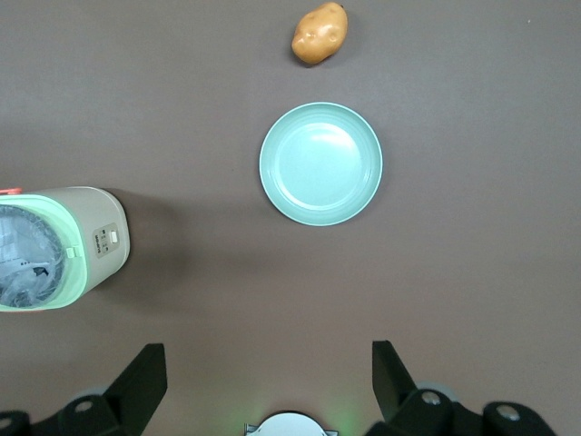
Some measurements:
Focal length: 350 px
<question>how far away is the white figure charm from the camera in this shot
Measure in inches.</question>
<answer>white figure charm not found</answer>
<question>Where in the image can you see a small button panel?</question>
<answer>column 109, row 242</answer>
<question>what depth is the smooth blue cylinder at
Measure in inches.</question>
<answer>can't see any smooth blue cylinder</answer>
